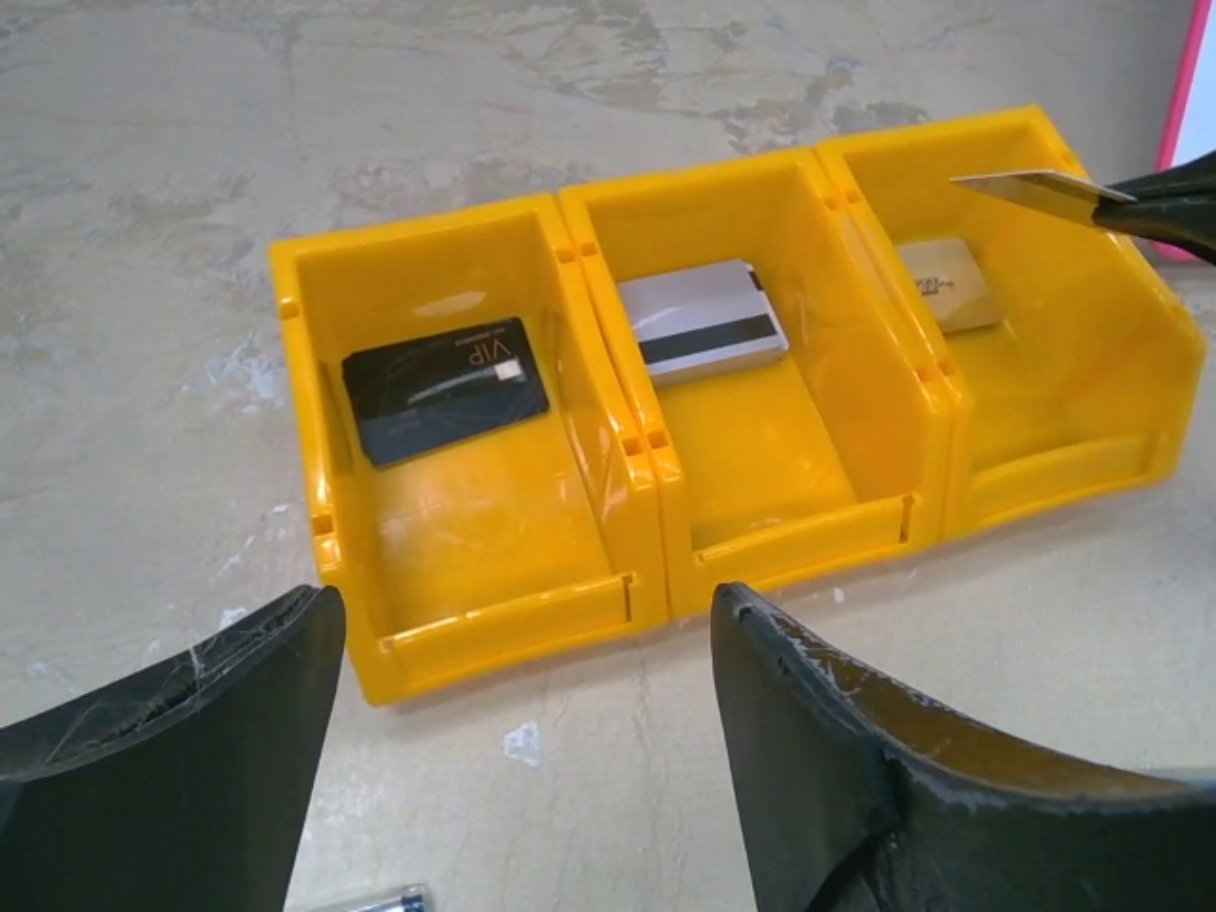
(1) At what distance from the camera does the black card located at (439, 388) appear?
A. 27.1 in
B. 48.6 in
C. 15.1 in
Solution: C. 15.1 in
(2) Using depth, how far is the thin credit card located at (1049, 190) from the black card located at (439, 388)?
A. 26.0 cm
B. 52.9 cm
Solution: A. 26.0 cm
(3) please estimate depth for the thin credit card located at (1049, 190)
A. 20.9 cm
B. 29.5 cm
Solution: B. 29.5 cm
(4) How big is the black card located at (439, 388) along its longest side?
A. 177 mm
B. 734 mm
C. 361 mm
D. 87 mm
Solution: D. 87 mm
